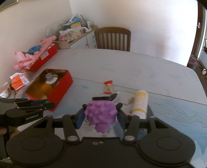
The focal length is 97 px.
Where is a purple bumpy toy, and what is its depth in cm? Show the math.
Position in the image: (101, 113)
Edge pixels: (84, 111), (115, 119)
Apparent span = sqrt((115 - 84)^2 + (119 - 111)^2) = 32 px
Physical span: about 4.2 cm
Depth = focal length * physical span / apparent span = 97 * 4.2 / 32 = 12.7 cm
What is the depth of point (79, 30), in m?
0.865
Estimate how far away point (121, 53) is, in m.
0.555
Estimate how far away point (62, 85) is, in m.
0.369
